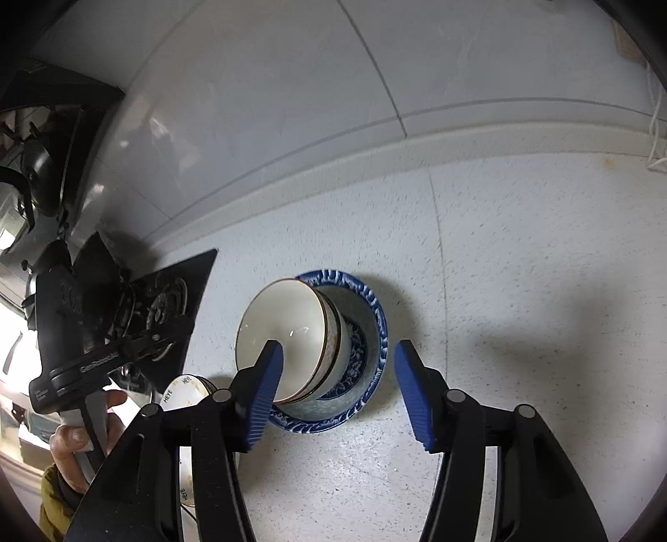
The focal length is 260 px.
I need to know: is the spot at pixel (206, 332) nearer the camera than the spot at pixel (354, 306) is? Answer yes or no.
No
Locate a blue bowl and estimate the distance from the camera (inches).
(366, 329), 11.2in
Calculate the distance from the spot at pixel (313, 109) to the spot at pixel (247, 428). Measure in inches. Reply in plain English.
They're about 16.0in apart.
